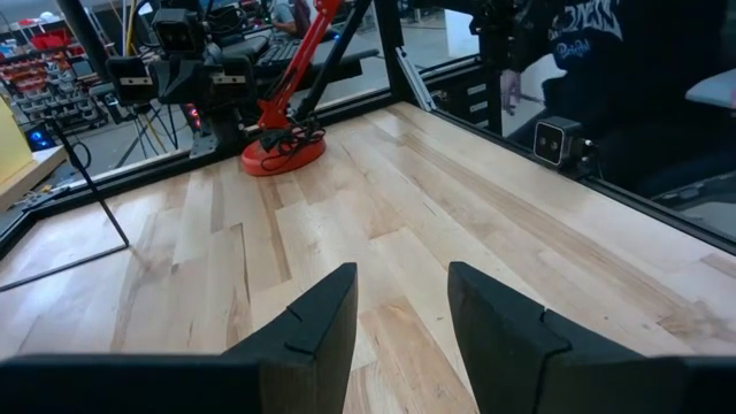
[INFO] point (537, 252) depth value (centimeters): 33.0
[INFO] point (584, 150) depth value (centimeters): 40.5
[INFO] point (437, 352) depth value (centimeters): 26.7
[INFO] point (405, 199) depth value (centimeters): 45.3
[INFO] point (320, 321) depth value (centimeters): 6.9
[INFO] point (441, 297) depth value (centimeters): 30.9
